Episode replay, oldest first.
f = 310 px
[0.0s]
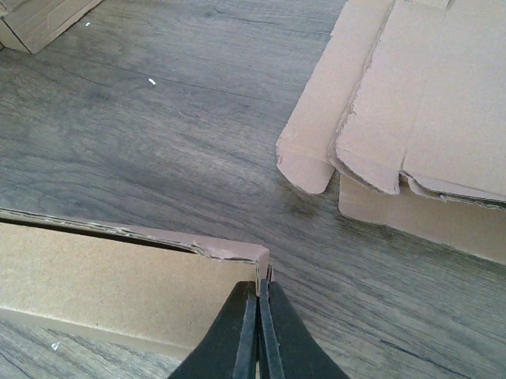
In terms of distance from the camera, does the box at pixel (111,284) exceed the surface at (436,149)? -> nope
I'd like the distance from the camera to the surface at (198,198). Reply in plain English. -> The depth of the surface at (198,198) is 273 millimetres.
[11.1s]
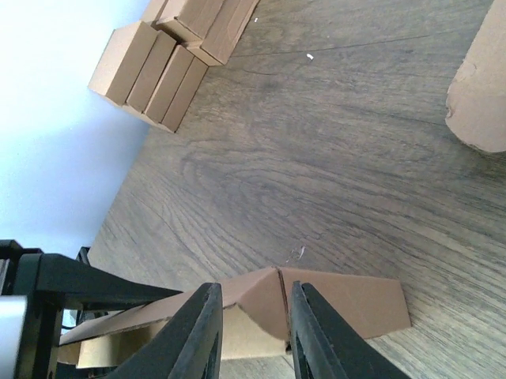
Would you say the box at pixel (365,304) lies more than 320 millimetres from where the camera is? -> nope
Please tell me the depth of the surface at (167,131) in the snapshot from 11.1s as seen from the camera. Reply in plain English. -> Measured from the camera, the surface at (167,131) in the snapshot from 11.1s is 579 millimetres away.
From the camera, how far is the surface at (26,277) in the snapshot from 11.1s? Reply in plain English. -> The depth of the surface at (26,277) in the snapshot from 11.1s is 146 millimetres.
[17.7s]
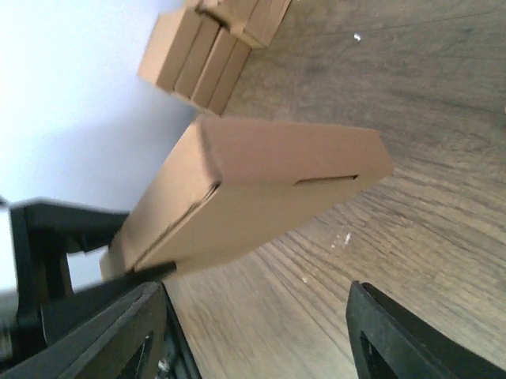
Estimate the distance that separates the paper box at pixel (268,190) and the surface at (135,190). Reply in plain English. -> Measured point to point, the paper box at pixel (268,190) and the surface at (135,190) are 683 millimetres apart.
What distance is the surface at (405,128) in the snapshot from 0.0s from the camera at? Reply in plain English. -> The distance between the lens and the surface at (405,128) in the snapshot from 0.0s is 280 millimetres.
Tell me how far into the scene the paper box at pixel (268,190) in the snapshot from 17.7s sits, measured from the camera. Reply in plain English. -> The camera sees the paper box at pixel (268,190) in the snapshot from 17.7s at a depth of 136 millimetres.
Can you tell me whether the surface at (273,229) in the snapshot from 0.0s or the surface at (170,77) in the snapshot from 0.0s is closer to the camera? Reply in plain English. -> For the surface at (273,229) in the snapshot from 0.0s versus the surface at (170,77) in the snapshot from 0.0s, closer to the camera is the surface at (273,229) in the snapshot from 0.0s.
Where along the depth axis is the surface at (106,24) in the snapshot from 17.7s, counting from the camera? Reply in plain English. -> The surface at (106,24) in the snapshot from 17.7s lies at roughly 607 millimetres from the camera.
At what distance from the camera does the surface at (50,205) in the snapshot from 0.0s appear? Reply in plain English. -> The camera is separated from the surface at (50,205) in the snapshot from 0.0s by 284 millimetres.
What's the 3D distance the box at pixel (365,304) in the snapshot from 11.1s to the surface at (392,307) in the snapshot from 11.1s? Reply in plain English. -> Between the box at pixel (365,304) in the snapshot from 11.1s and the surface at (392,307) in the snapshot from 11.1s, the distance is 36 millimetres.
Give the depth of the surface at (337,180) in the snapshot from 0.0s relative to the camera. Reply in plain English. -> The surface at (337,180) in the snapshot from 0.0s is at a depth of 268 millimetres.
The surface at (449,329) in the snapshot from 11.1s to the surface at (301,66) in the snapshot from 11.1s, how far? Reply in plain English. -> The vector from the surface at (449,329) in the snapshot from 11.1s to the surface at (301,66) in the snapshot from 11.1s has a length of 305 millimetres.
